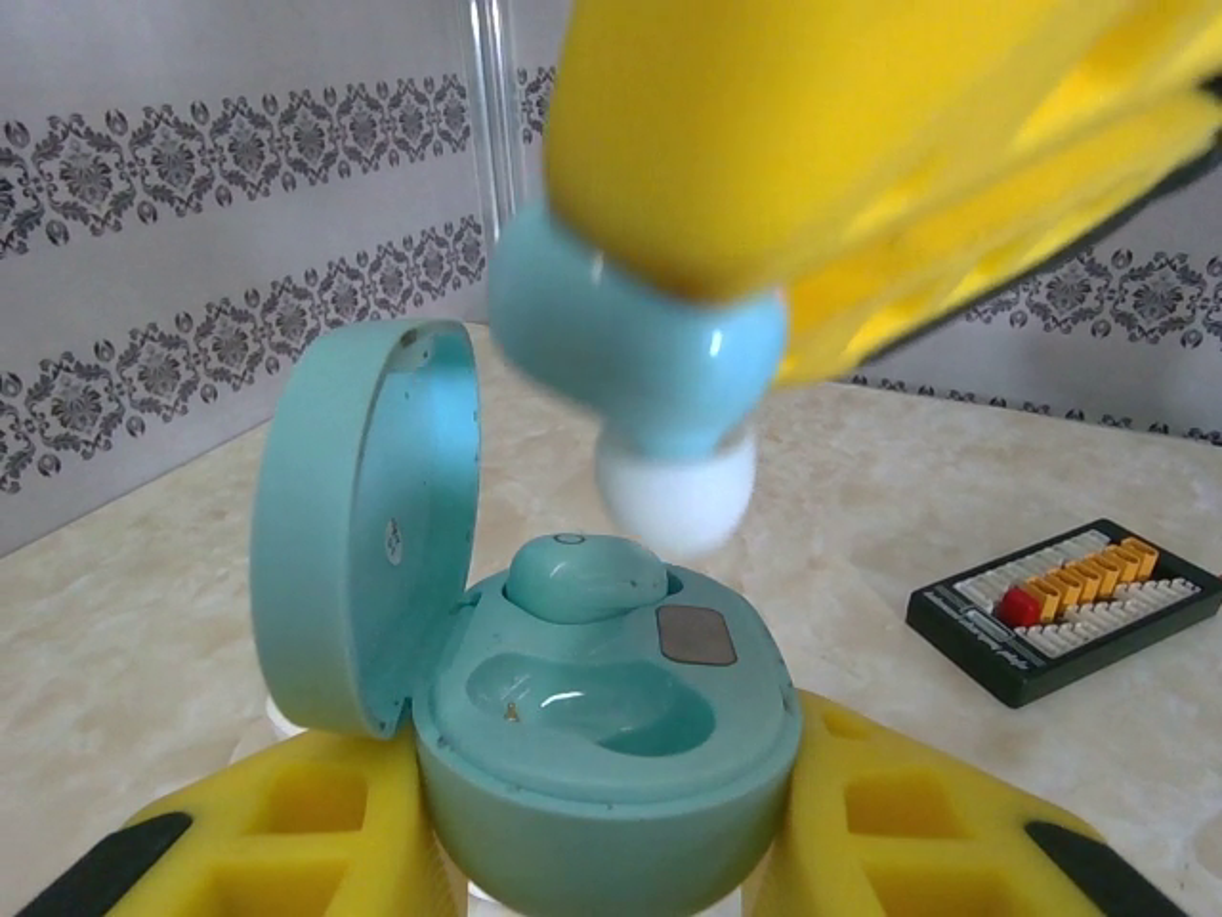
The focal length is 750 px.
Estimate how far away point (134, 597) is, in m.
0.423
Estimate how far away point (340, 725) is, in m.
0.065
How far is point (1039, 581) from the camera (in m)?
0.362
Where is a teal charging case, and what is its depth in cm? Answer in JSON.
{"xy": [596, 698], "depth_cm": 8.1}
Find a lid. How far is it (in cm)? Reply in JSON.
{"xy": [379, 591], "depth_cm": 8.1}
